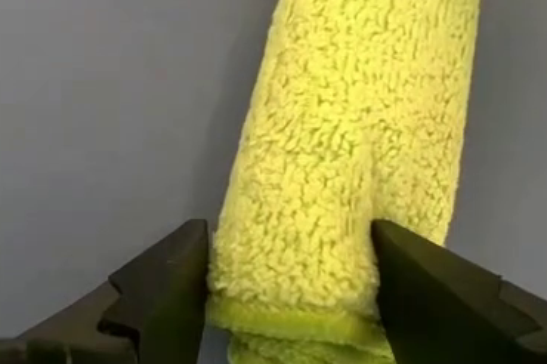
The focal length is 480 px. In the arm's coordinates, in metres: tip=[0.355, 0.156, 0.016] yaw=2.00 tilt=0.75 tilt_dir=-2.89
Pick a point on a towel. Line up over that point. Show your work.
Towel: at (357, 141)
Spot straight below the gripper: (285, 240)
Error right in the image ≈ 0.016 m
Error up in the image ≈ 0.022 m
Image right, in the arm's axes = (cos(yaw), sin(yaw)) = (cos(2.00), sin(2.00)) = (-0.416, 0.909)
Image up, in the arm's axes = (-sin(yaw), cos(yaw)) = (-0.909, -0.416)
Move = error right * image right + error up * image up = 0.016 * (-0.416, 0.909) + 0.022 * (-0.909, -0.416) = (-0.027, 0.005) m
New position = tip + move = (0.355, 0.156) + (-0.027, 0.005) = (0.328, 0.161) m
Length of the move = sqrt((-0.027)^2 + 0.005^2) = 0.027 m
Lined up already (within 0.02 m)? 0.027 >= 0.02, so no
